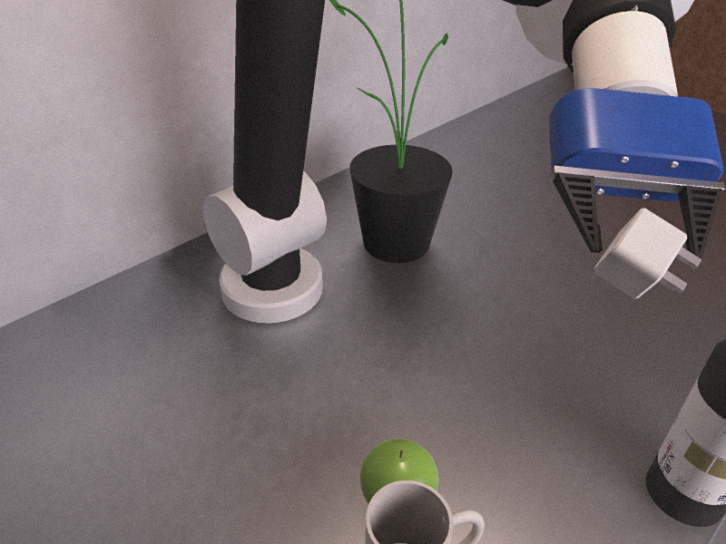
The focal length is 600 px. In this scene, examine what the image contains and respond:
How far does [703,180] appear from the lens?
42.1 centimetres

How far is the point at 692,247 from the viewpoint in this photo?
402 millimetres

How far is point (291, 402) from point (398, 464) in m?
0.187

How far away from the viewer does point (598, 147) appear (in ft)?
1.319

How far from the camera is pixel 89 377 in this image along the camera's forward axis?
2.382 feet

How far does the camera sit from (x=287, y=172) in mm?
681

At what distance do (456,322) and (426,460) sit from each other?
0.275m

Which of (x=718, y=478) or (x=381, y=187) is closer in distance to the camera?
(x=718, y=478)

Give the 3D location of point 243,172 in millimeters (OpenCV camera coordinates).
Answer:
(-136, -113, 684)

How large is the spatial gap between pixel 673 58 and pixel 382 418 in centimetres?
119.4

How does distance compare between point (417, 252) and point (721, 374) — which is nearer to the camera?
point (721, 374)

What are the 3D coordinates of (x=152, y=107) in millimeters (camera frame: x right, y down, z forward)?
(-281, -220, 803)

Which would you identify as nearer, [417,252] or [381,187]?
[381,187]

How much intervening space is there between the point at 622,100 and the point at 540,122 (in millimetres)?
941

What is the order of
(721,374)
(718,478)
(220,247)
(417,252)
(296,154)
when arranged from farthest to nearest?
(417,252), (220,247), (296,154), (718,478), (721,374)

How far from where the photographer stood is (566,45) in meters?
0.486

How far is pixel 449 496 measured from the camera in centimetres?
61.0

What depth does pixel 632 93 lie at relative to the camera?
42.3cm

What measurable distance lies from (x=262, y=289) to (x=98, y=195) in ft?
0.834

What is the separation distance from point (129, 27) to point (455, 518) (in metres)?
0.662

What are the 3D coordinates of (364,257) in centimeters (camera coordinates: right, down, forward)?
(0.2, -2.3, 92.4)

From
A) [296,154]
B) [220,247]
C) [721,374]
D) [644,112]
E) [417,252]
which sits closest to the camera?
[644,112]

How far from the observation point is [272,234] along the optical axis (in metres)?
0.730
